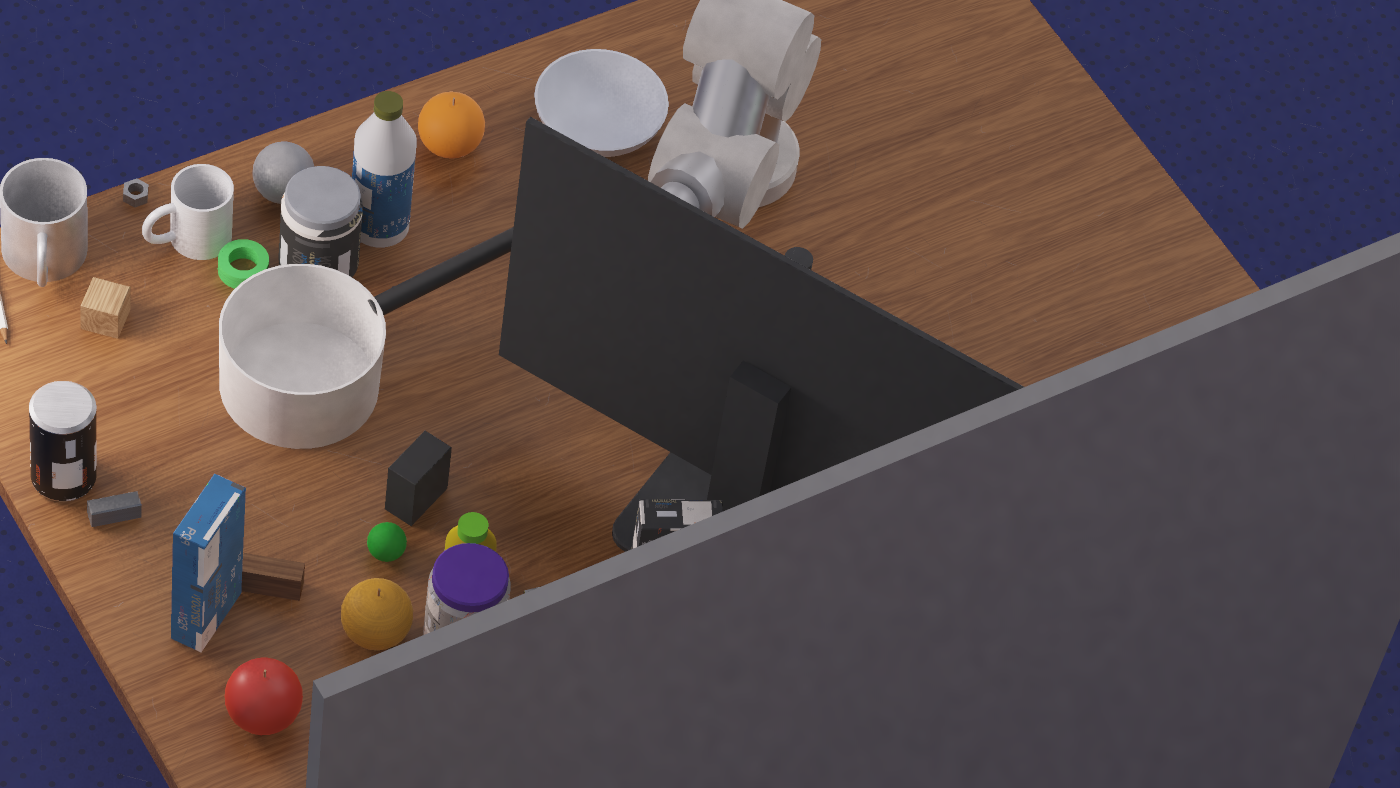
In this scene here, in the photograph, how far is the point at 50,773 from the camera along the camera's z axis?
16.073ft

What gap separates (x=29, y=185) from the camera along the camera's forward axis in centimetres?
452.1

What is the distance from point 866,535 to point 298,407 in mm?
740

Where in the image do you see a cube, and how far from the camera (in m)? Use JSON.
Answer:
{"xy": [105, 307], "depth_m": 4.456}

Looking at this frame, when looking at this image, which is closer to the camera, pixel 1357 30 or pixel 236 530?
pixel 236 530

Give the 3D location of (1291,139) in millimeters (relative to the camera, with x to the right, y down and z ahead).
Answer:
(780, -336, 5695)

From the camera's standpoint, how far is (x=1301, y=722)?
15.679 feet

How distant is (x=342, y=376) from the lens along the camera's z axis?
4.481 m

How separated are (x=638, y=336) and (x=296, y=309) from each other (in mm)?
429

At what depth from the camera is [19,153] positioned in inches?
214.36

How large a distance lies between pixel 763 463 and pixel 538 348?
0.930 feet

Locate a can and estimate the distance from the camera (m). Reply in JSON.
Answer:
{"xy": [63, 440], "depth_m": 4.266}

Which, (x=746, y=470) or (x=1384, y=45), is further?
(x=1384, y=45)

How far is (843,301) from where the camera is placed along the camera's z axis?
405.4 centimetres

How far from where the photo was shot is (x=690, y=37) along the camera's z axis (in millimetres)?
4466

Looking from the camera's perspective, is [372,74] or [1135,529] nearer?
[1135,529]

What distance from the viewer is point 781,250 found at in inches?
183.23

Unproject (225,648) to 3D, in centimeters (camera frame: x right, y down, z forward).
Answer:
(-46.9, 25.2, 426.6)

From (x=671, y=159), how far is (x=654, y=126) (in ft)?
0.838
